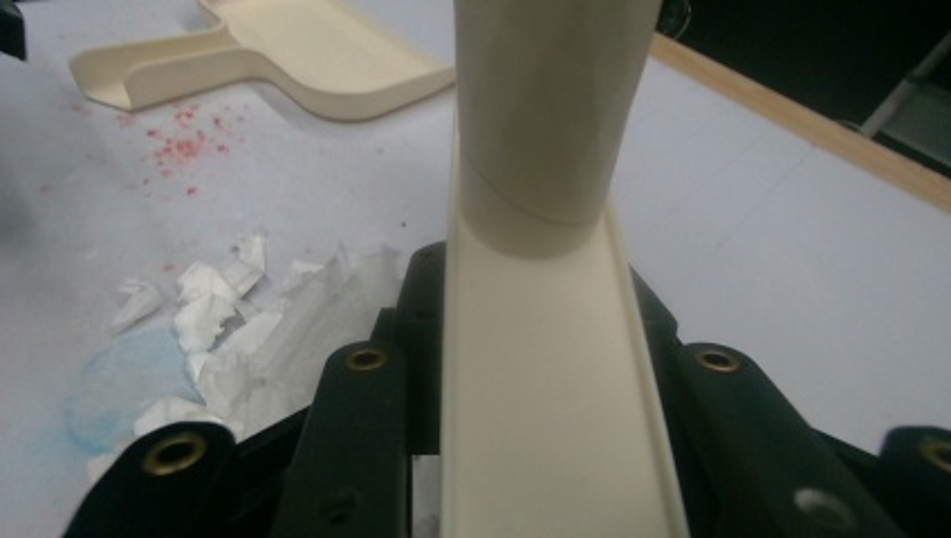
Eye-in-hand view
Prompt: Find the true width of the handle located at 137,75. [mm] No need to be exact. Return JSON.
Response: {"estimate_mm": 32}

